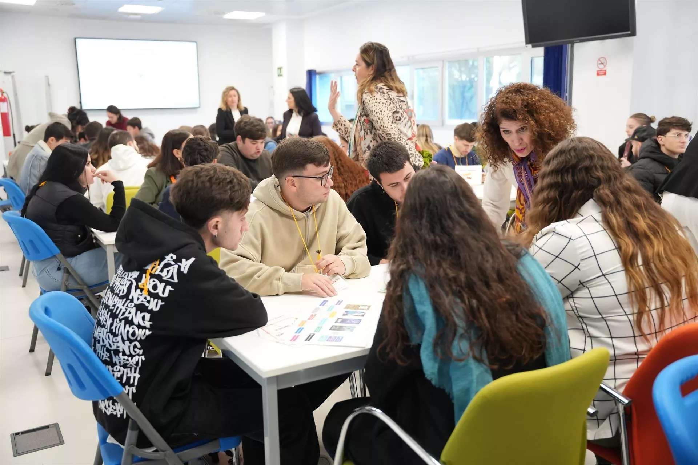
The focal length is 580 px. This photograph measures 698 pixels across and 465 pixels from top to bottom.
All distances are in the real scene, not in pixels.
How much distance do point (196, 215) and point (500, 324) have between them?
0.96 metres

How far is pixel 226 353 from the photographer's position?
1747 mm

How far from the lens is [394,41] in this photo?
31.0ft

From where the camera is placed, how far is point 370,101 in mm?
3619

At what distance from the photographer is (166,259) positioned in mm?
1570

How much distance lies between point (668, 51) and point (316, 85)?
686cm

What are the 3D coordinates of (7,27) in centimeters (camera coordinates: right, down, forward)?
(-615, -369, 1051)

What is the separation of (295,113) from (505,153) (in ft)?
13.5

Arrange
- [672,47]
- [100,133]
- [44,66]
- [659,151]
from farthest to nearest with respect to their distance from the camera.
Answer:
[44,66]
[672,47]
[100,133]
[659,151]

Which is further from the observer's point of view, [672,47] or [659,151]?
[672,47]

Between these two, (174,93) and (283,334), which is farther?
(174,93)

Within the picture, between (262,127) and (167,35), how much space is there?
29.4ft

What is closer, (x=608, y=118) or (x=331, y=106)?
(x=331, y=106)

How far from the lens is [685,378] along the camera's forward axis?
1172 millimetres

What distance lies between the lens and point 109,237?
10.9 feet

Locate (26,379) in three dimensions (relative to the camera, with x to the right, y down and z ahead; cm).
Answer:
(-175, 80, 316)

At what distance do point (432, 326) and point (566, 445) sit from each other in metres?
0.42

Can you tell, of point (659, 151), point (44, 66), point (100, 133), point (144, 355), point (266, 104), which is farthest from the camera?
point (266, 104)

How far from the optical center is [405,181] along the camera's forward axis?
8.77ft

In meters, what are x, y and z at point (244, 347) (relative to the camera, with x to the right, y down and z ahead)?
(-0.29, 0.32, 1.63)

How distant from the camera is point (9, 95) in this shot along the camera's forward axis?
10250 millimetres

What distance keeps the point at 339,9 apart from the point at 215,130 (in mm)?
4116

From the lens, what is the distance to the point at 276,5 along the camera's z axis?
9953mm
